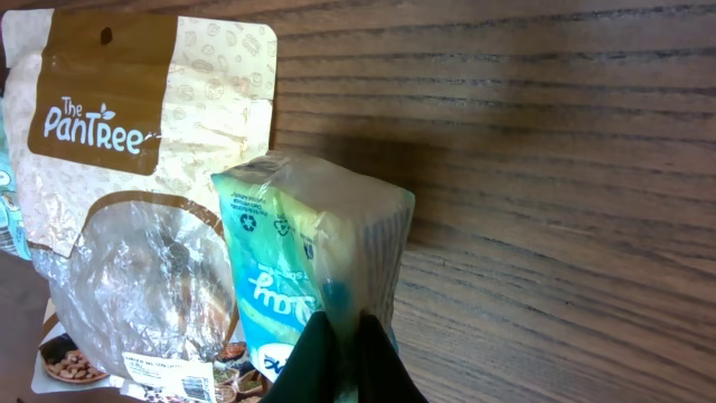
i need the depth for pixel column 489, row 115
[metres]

0.119 metres

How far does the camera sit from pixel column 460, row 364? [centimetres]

15.8 centimetres

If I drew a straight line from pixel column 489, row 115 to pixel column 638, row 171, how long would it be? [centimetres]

4.6 centimetres

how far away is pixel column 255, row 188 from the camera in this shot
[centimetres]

8.8 centimetres

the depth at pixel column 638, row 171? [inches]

4.2 inches

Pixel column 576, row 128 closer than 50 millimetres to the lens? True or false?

false

